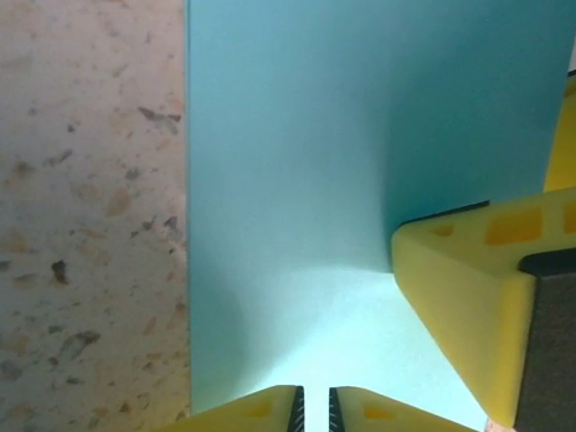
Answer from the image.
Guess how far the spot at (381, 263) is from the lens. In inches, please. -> The depth is 4.5 inches.
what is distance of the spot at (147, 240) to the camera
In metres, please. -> About 0.076 metres from the camera.
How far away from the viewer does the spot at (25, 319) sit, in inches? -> Its depth is about 2.6 inches.
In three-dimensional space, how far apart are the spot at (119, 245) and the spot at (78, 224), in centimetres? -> My estimate is 0.7 centimetres.
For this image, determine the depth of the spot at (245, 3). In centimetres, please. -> Close to 7.8 centimetres.
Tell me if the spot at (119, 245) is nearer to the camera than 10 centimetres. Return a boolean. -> true
